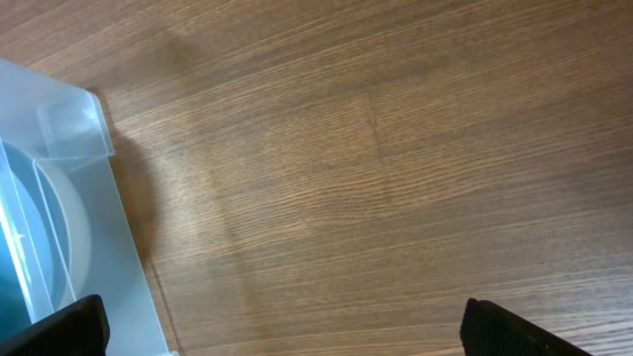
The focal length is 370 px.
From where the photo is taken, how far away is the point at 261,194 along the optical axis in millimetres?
327

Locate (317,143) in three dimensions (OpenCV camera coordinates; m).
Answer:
(0.001, -0.029, 0.315)

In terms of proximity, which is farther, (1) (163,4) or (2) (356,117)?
(1) (163,4)

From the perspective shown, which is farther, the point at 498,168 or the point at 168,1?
the point at 168,1

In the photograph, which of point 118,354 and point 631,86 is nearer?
point 631,86

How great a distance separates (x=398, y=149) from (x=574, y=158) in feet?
0.41

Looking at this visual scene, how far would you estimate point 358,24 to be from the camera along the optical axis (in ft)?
0.99

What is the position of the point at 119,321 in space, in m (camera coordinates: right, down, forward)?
(-0.198, 0.144, 0.360)

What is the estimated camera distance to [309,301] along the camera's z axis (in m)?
0.33

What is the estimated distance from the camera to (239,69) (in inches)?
12.72

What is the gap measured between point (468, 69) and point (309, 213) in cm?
17.0

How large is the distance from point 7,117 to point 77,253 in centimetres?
12.4

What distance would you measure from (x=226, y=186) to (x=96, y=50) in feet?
0.61

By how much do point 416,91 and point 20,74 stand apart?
1.000 ft

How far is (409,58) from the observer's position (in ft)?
0.98

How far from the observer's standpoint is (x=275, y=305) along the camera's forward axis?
33.1 centimetres

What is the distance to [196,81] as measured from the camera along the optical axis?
0.33 metres

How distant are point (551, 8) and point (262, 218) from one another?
10.80 inches

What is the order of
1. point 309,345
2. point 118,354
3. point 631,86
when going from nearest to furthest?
1. point 631,86
2. point 309,345
3. point 118,354

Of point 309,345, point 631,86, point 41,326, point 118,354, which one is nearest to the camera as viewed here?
point 41,326

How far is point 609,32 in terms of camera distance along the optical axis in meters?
0.27

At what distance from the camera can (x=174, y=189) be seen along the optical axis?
1.123 feet

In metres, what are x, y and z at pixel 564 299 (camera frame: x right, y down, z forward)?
(0.187, 0.091, 0.289)
